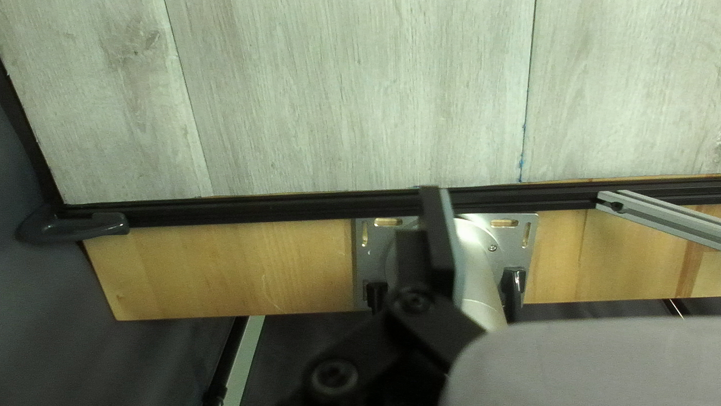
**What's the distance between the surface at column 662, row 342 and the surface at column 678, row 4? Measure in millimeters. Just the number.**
441

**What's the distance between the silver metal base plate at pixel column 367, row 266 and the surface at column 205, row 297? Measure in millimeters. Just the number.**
195

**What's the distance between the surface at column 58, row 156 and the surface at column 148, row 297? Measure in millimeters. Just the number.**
183

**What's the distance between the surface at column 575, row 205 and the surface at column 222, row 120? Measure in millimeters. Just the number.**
349

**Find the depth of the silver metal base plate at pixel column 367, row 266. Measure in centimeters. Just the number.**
55.3

